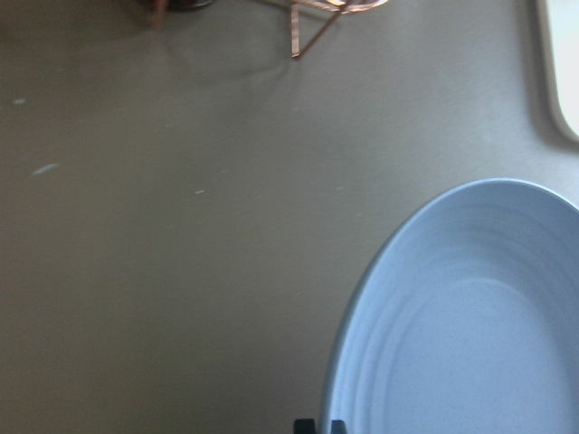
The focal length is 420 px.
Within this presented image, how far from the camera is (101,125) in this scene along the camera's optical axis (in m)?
0.21

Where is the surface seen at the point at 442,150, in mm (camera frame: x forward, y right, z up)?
(315, 115, 52)

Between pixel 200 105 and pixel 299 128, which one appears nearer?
pixel 200 105

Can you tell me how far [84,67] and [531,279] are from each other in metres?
0.26

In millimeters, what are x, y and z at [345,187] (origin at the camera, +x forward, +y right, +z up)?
(273, 36, 21)

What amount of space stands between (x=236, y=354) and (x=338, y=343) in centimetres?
8.7

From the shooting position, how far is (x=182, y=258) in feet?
0.72

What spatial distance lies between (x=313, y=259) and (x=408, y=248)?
0.258ft

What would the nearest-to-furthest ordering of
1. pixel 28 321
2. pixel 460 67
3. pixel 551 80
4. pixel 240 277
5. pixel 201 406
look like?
pixel 28 321 → pixel 201 406 → pixel 240 277 → pixel 460 67 → pixel 551 80

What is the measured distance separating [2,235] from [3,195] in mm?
18

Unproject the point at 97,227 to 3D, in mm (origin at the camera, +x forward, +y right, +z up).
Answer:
(206, -94, -4)

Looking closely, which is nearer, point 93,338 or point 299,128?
point 93,338

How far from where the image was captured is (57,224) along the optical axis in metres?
0.20

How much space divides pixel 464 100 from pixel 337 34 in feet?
0.39

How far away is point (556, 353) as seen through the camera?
227 millimetres

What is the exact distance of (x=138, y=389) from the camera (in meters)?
0.20

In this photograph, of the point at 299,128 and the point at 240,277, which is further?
the point at 299,128

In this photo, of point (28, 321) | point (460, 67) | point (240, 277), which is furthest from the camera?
point (460, 67)

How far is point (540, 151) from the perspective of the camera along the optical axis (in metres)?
0.36

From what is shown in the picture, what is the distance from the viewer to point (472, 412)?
0.20 metres

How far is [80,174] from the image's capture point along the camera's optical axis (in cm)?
20.7

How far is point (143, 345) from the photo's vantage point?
0.674 feet

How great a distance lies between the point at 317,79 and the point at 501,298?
17.3cm
